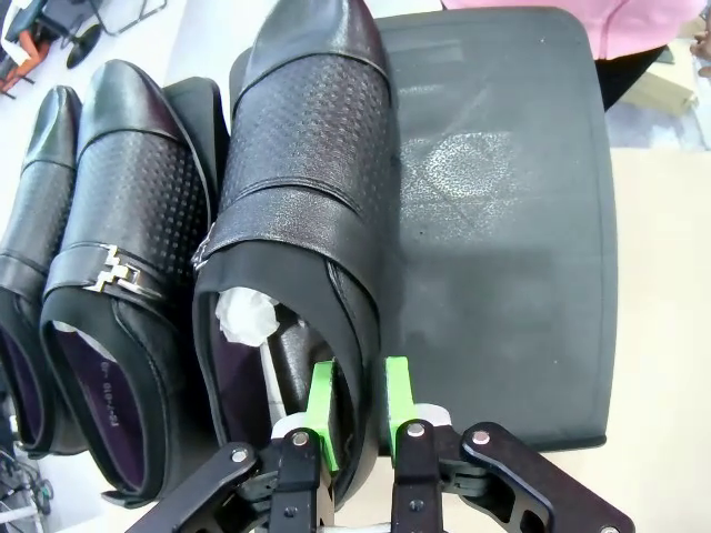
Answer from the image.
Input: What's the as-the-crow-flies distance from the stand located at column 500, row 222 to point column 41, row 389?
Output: 28.4 cm.
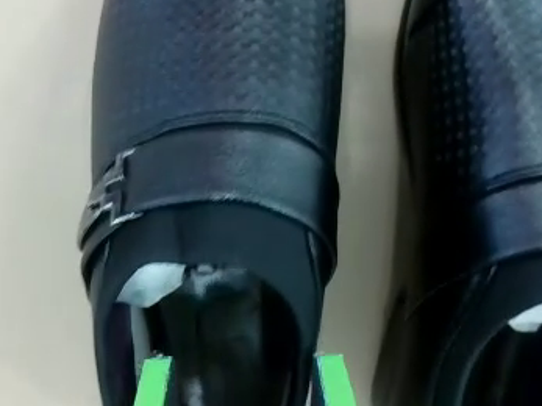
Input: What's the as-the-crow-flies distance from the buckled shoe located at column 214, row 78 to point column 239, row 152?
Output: 2.6 cm.
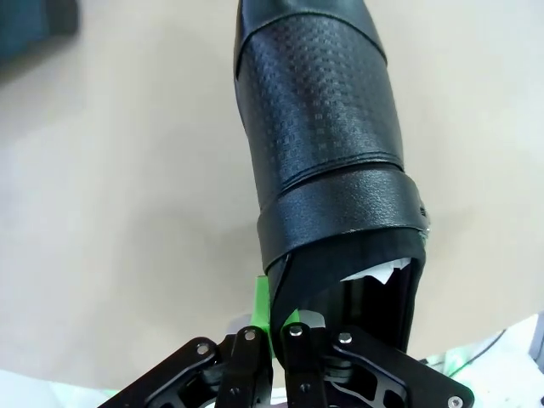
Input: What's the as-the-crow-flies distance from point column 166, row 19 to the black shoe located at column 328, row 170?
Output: 23.4 cm.
